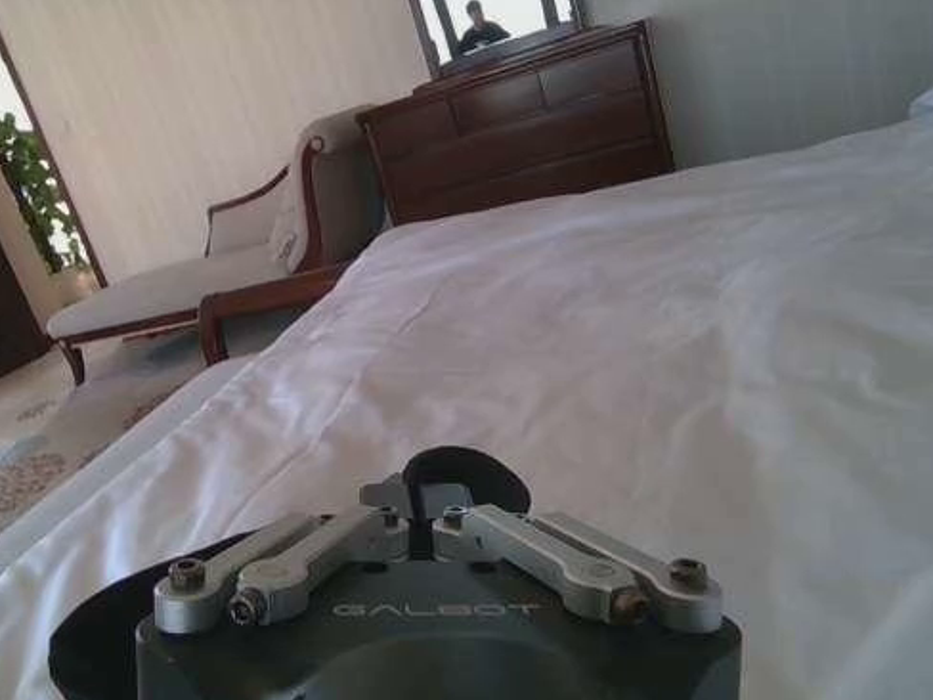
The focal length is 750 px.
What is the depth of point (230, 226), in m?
3.960
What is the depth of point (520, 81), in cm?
282.5
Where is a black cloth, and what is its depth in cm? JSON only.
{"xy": [486, 33], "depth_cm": 323.8}
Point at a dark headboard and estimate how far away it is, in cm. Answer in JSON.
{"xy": [563, 119], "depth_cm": 282.0}
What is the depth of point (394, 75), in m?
3.474
